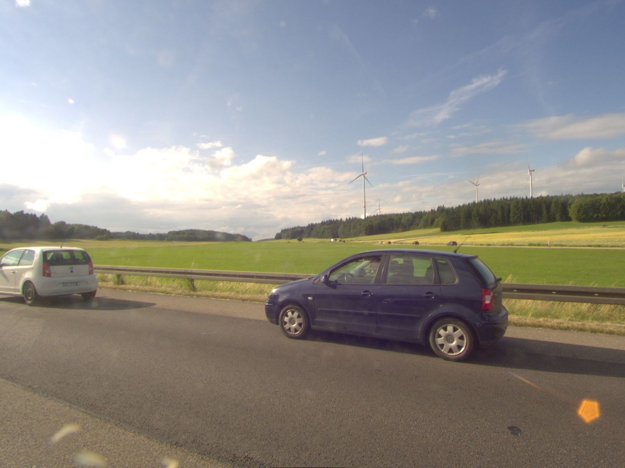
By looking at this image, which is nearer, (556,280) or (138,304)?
(138,304)

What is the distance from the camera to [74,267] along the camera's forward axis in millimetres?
10037

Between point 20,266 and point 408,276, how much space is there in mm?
9940

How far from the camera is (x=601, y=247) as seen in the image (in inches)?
3064

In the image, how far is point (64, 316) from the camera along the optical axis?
8.00 m

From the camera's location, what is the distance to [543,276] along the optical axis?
32115 mm

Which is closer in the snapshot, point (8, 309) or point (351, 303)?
point (351, 303)

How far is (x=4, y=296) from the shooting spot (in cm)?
1123

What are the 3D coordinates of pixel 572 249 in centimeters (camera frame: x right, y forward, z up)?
(5060, 7506, -280)

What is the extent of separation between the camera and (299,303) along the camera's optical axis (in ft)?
21.1

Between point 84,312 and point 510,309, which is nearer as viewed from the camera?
point 510,309

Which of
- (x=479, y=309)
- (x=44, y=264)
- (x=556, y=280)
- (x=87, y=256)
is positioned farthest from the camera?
(x=556, y=280)

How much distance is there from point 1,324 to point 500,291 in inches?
338

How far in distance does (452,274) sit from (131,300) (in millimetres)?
8517

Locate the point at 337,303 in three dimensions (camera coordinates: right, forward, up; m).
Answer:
(0.38, 5.76, -1.01)

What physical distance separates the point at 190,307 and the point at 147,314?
111 cm

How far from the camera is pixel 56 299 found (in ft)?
34.8

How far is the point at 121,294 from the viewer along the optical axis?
38.8 ft

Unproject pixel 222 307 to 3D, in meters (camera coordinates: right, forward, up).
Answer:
(-2.21, 9.39, -1.73)

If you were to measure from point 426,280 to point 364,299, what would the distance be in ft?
4.40

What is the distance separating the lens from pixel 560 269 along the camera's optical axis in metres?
38.4

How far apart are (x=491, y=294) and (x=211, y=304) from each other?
6.97 metres

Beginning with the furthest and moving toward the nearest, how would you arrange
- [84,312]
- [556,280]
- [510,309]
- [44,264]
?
[556,280]
[44,264]
[84,312]
[510,309]
